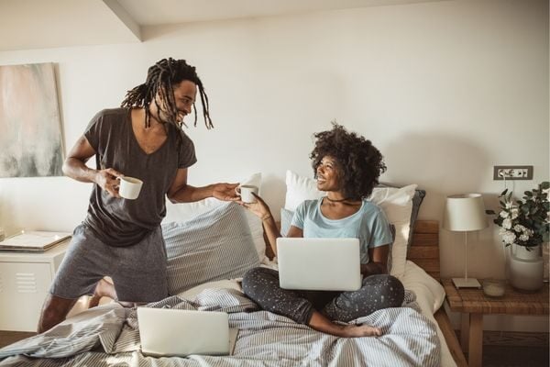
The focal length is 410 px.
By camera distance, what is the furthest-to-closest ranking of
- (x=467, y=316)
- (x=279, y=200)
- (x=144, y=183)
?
(x=279, y=200) > (x=467, y=316) > (x=144, y=183)

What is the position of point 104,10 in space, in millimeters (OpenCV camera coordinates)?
(-855, -869, 2059)

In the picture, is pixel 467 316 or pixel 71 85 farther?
pixel 71 85

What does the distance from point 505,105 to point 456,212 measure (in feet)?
2.06

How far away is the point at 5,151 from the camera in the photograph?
2549mm

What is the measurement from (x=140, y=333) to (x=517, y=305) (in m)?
1.63

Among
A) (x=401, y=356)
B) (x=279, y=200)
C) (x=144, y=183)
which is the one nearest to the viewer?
(x=401, y=356)

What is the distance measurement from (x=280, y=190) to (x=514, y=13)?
1.51 meters

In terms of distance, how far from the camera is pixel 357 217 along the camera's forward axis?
1747mm

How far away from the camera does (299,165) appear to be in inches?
92.1

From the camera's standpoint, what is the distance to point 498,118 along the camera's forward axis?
2131 millimetres

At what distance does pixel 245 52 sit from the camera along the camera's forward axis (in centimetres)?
229

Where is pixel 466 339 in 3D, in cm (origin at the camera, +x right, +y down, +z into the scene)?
(94, 77, 202)

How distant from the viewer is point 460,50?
2.12 meters

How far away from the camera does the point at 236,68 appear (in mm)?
2311

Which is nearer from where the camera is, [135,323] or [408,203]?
[135,323]

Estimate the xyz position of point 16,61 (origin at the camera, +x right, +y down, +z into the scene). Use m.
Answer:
(-1.57, -0.74, 2.48)

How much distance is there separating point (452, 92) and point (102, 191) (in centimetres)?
178

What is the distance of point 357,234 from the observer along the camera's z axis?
5.60ft

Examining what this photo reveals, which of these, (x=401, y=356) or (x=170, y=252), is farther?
(x=170, y=252)

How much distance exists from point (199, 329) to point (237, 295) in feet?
1.14

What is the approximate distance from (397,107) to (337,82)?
1.14 ft

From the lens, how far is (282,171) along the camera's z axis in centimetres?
236
